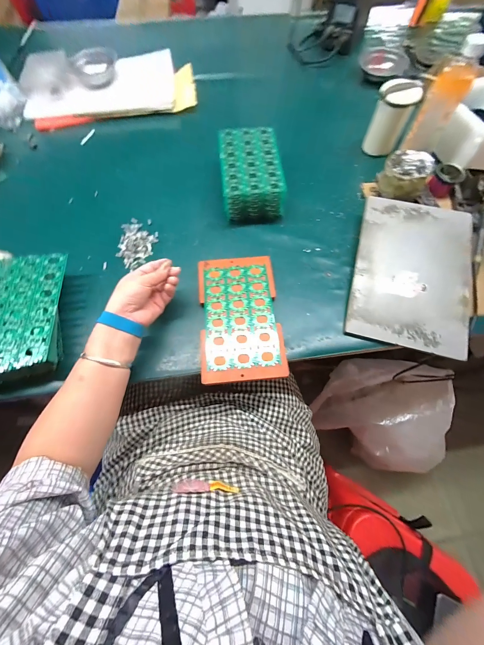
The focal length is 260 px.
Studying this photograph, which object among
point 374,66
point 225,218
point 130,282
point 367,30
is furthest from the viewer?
point 367,30

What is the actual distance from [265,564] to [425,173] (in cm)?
66.8

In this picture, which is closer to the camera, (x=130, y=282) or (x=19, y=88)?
(x=130, y=282)

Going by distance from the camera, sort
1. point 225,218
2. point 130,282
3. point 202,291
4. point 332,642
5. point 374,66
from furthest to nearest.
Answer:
point 374,66 > point 225,218 > point 202,291 > point 130,282 > point 332,642

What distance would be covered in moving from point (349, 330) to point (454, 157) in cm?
51.6

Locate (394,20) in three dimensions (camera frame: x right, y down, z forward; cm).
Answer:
(55.0, -108.9, 92.5)

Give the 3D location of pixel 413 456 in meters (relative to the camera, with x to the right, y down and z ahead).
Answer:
(0.473, 0.370, 0.709)

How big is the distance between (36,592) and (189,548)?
97 mm

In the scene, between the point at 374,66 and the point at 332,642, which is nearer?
the point at 332,642

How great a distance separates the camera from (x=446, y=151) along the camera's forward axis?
2.003 ft

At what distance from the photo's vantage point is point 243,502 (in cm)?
25.9

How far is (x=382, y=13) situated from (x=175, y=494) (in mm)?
1561

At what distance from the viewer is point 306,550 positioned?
0.226 meters

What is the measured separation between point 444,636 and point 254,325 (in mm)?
476

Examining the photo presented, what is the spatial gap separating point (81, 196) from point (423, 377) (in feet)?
3.181

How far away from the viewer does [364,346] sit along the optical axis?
46.5 cm

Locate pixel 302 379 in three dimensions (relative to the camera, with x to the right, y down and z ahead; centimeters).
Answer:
(26.9, 25.5, 114.2)

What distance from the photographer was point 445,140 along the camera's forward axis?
1.984ft

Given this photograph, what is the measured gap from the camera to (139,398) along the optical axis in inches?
20.41

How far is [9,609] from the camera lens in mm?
150

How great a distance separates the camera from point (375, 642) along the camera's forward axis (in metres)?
0.195

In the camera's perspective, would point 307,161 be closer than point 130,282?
No

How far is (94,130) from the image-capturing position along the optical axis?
2.259 feet
